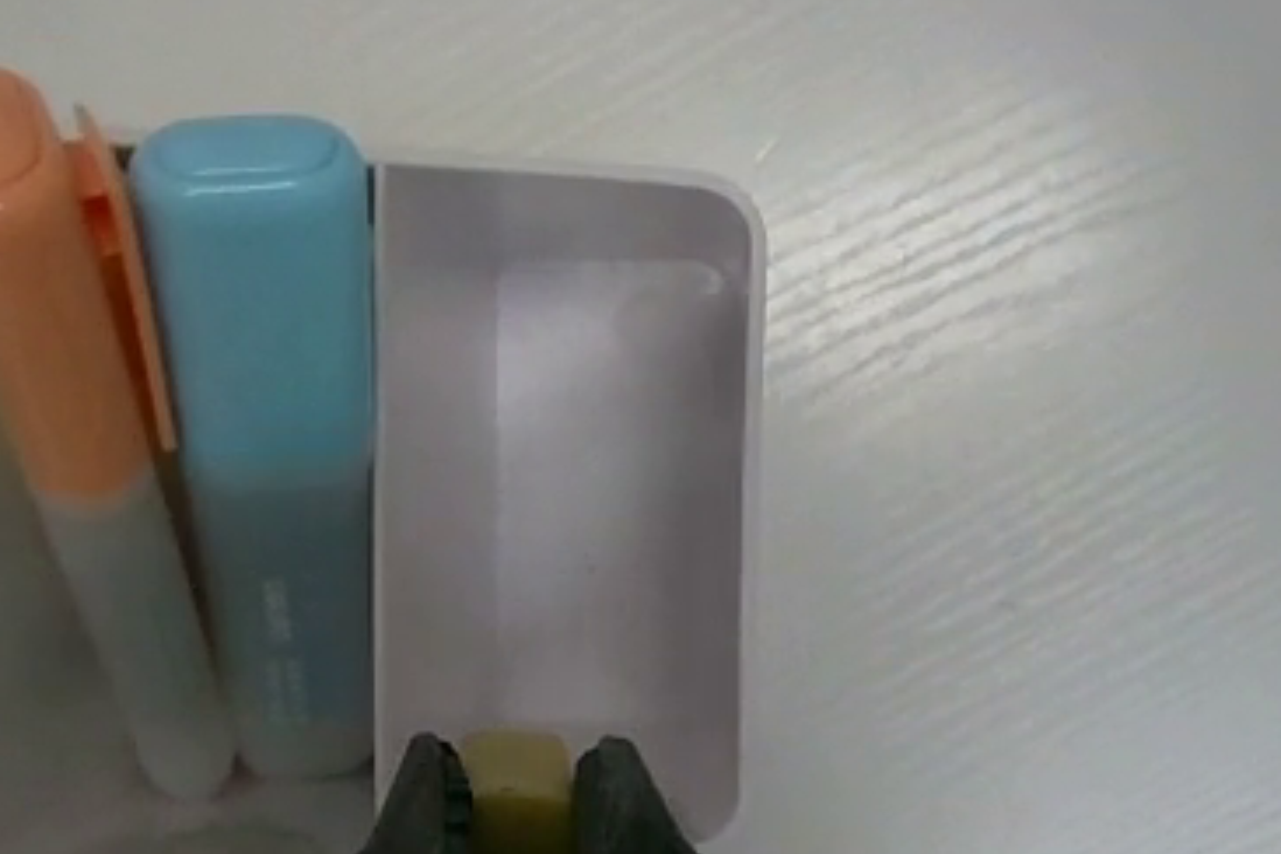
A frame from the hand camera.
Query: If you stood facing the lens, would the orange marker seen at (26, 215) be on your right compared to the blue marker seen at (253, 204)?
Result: Yes.
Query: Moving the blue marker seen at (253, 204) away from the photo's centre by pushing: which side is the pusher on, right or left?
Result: Right.
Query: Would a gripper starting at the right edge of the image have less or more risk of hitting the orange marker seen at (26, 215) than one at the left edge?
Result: Less.
